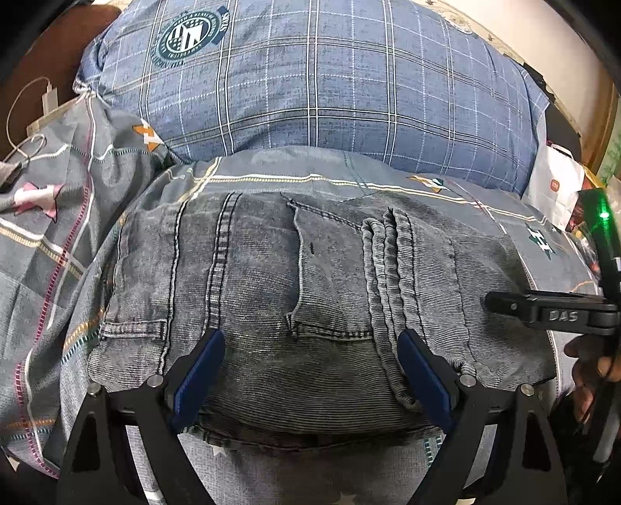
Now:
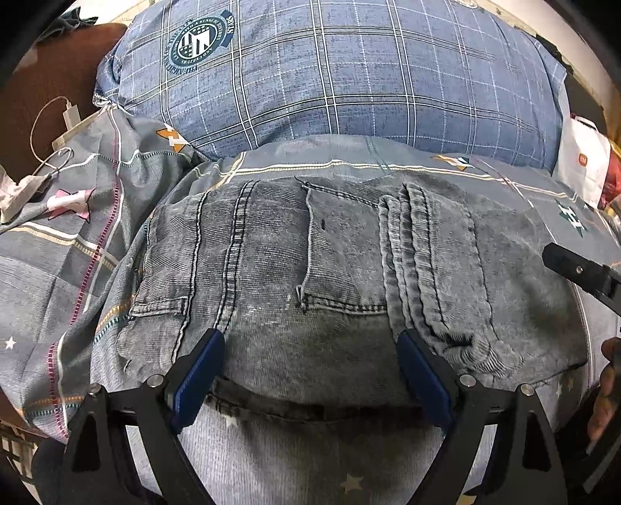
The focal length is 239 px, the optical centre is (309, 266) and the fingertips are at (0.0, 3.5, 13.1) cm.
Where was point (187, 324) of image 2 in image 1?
[168, 351]
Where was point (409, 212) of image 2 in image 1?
[395, 238]
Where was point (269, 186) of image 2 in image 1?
[253, 201]
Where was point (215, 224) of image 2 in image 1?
[195, 239]
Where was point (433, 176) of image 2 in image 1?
[413, 199]
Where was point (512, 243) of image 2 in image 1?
[487, 269]
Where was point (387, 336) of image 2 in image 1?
[374, 361]
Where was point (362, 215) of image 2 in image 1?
[347, 238]
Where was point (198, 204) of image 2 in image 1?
[177, 215]
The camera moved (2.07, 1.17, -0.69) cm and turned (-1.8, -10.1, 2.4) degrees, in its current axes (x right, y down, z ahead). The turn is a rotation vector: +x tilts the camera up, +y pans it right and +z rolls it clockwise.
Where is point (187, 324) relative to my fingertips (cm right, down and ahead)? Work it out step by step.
Same point in image 1: (168, 351)
Lens distortion: too large to triangulate
Estimated depth ≈ 14.4 cm
Right of the camera ≈ -8.3 cm
Down from the camera ≈ 3.9 cm
Offset = (right, down, depth) - fingertips = (-8.3, 3.9, 14.4) - (0.0, 3.5, 13.1) = (-8.3, 0.4, 1.3) cm
Between the fingers? no
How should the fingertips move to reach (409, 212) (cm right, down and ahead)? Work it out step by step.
Same point in image 1: (395, 238)
Lens distortion: too large to triangulate
Estimated depth ≈ 18.8 cm
Right of the camera ≈ 8.6 cm
Down from the camera ≈ -4.6 cm
Offset = (right, down, depth) - fingertips = (8.6, -4.6, 18.8) - (0.0, 3.5, 13.1) = (8.6, -8.1, 5.7) cm
Between the fingers? no
